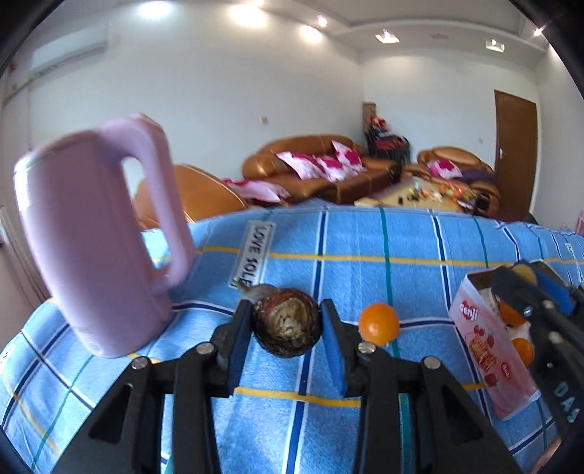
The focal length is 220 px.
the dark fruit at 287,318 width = 3.5 cm.
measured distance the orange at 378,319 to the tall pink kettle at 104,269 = 23.7 cm.
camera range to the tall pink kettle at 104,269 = 14.6 cm.
